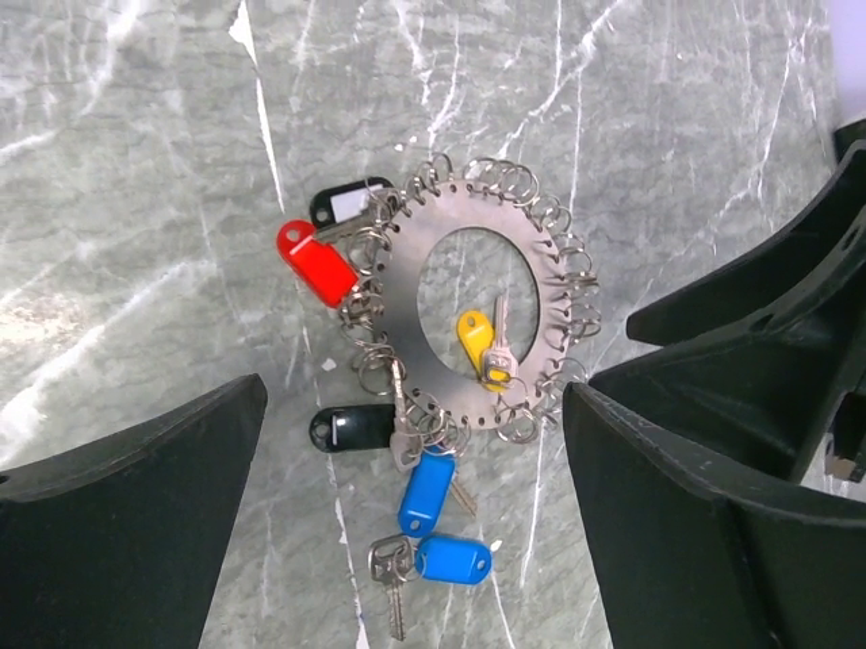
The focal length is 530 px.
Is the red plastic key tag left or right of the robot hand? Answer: Left
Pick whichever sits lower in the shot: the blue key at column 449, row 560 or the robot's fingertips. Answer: The blue key at column 449, row 560
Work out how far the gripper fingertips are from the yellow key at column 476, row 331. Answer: 6.0 in
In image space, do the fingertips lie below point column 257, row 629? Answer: No
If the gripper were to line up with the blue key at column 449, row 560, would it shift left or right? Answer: Right
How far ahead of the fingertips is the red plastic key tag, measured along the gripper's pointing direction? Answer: 3.9 in
